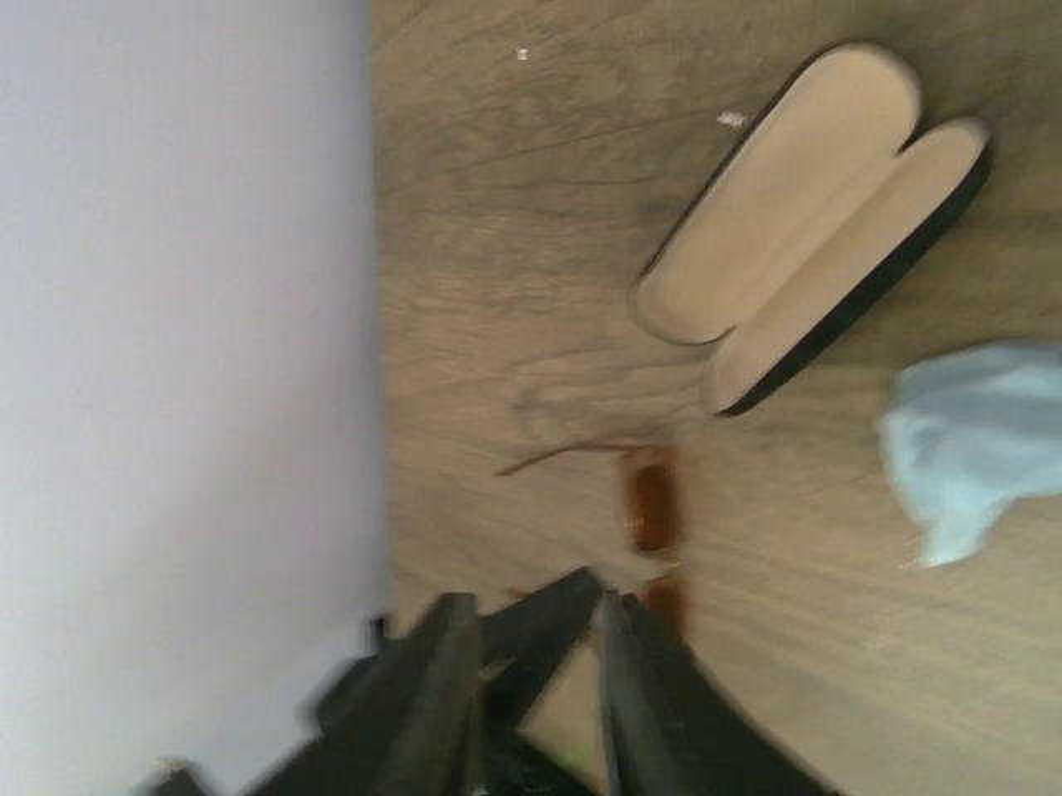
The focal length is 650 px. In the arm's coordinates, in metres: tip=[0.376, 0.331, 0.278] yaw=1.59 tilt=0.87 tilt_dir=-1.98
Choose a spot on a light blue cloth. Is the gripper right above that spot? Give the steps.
Light blue cloth: pixel (971, 423)
Spot straight below the gripper: (965, 444)
Offset right in the picture ≈ 0.000 m
Offset up in the picture ≈ 0.007 m
Picture right, in the arm's axes = (cos(yaw), sin(yaw)) = (cos(1.59), sin(1.59)) = (-0.019, 1.000)
Picture up, in the arm's axes = (-sin(yaw), cos(yaw)) = (-1.000, -0.019)
Move = offset right · picture right + offset up · picture up = 0.000 · (-0.019, 1.000) + 0.007 · (-1.000, -0.019) = (-0.007, 0.000) m
Goal = tip + move = (0.376, 0.331) + (-0.007, 0.000) = (0.369, 0.331) m
Length of the move = √((-0.007)² + 0.000²) = 0.007 m
Lined up (within 0.02 m)? 0.007 < 0.02, so yes
